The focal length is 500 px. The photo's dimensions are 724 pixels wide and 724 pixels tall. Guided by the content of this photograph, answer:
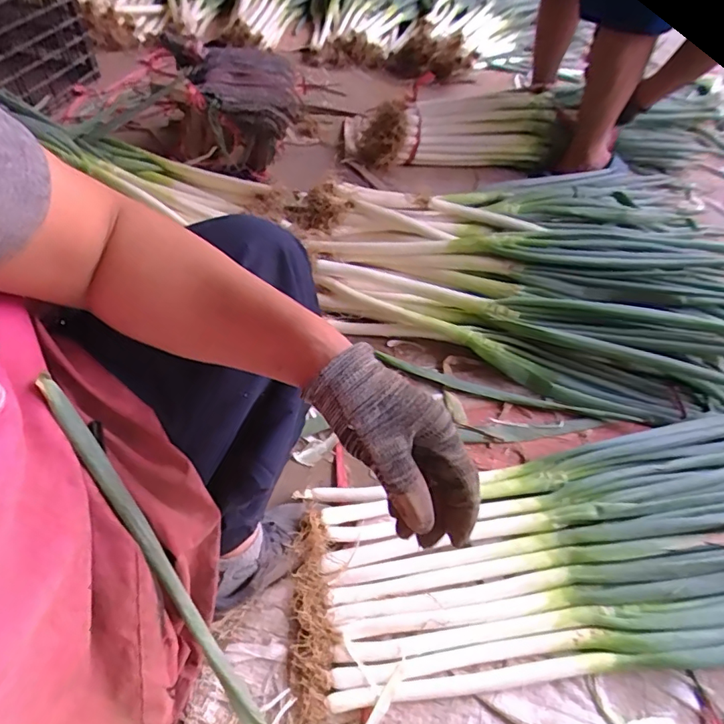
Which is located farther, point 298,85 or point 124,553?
point 298,85

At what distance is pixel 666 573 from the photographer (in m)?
0.657

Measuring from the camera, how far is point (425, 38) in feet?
5.700

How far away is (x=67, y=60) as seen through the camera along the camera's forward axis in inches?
56.12

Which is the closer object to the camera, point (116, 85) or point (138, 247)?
point (138, 247)

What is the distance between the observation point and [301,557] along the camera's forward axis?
0.611 m

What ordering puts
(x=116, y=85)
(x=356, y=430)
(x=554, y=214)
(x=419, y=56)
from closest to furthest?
1. (x=356, y=430)
2. (x=554, y=214)
3. (x=116, y=85)
4. (x=419, y=56)

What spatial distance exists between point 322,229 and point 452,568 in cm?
68.7

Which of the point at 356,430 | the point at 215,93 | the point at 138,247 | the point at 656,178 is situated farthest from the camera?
the point at 656,178

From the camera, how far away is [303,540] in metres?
0.613

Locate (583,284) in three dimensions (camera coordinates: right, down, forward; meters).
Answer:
(0.400, -0.138, 0.928)

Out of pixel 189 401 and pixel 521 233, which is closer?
pixel 189 401

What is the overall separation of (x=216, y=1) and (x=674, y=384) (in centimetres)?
206.2

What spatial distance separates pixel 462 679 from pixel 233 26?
1.893 metres

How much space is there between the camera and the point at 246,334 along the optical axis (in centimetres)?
32.5

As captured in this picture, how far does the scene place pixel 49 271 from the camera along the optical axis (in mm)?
312

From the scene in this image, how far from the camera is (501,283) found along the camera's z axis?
0.946 meters

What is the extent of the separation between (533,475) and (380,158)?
2.960ft

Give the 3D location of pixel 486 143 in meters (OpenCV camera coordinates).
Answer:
(0.313, -0.552, 1.305)

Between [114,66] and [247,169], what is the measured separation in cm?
71.5

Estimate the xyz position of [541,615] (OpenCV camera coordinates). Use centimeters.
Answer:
(23.0, 32.6, 63.4)

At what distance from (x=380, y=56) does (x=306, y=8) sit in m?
0.432

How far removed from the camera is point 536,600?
0.644 m
